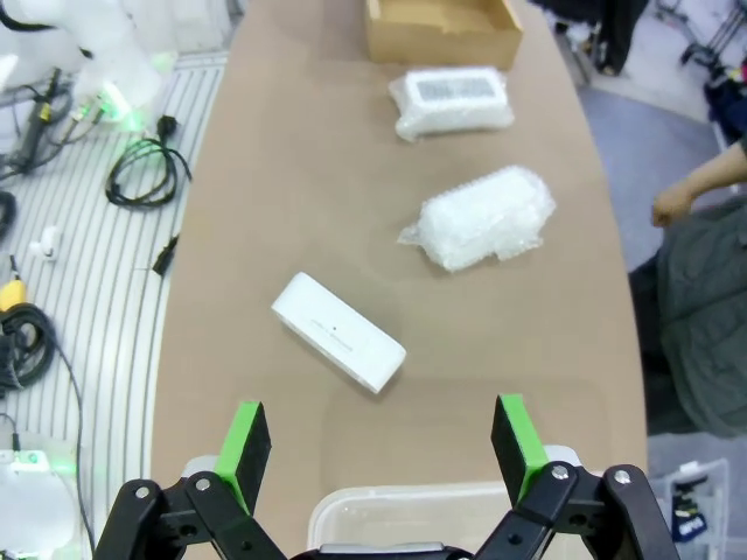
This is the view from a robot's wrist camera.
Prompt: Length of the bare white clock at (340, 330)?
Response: 132 mm.

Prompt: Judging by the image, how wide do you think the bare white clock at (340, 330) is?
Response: 51 mm.

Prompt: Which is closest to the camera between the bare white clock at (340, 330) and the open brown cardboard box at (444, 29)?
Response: The bare white clock.

